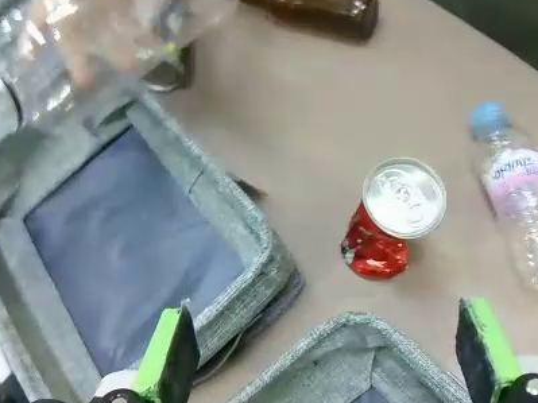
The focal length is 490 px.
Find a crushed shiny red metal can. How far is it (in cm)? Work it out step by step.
Pixel: (402, 206)
Edges: (359, 206), (427, 232)
Span in pixels = √((427 - 359)² + (232 - 206)²) = 73 px
True span ≈ 4.4 cm
Distance = focal length · true span / span in pixels = 490 · 4.4 / 73 = 29.5 cm
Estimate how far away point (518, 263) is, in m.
0.38
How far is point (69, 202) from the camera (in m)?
0.45
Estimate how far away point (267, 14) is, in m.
0.56
